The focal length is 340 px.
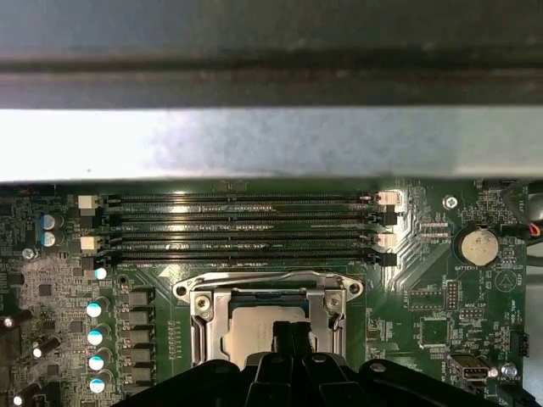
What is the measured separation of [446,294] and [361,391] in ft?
0.400

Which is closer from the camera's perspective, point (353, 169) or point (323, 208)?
point (353, 169)

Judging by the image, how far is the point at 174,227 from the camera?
0.590 feet

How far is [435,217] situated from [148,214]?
0.155 metres

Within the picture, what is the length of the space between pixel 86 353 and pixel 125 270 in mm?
52

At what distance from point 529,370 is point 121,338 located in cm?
23.9

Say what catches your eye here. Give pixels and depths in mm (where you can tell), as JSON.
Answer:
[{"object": "coin battery", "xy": [477, 246], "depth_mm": 177}, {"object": "thin wire lever", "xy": [267, 276]}, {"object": "cpu cover", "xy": [204, 318], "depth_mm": 181}, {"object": "case wall", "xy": [271, 144], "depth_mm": 32}]

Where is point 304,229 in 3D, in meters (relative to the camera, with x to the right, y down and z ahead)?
(0.018, 0.012, 0.180)

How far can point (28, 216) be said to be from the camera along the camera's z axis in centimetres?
18.0

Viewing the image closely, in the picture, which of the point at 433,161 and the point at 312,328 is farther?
the point at 312,328

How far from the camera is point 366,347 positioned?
0.185 metres

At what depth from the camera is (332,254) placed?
0.594 feet

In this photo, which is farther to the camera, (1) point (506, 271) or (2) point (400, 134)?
(1) point (506, 271)

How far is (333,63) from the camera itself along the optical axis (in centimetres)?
3.1

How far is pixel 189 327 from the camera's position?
7.22 inches

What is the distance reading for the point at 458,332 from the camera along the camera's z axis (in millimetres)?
185

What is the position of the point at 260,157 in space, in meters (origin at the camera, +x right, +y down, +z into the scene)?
(-0.001, -0.005, 0.032)

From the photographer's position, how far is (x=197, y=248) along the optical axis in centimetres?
18.1
